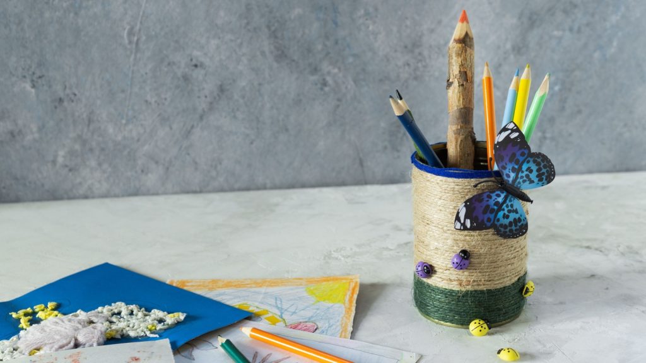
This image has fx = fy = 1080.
how wide would u say the wooden twig pencil at pixel (460, 97) is
(Unit: mm)
=> 17
the pencil holder broader than 180 mm
=> No
need width of the orange colored pencil at pixel (489, 115)
(Unit: mm)
=> 6
What's the physical length of the pencil holder, in mm?
=> 131
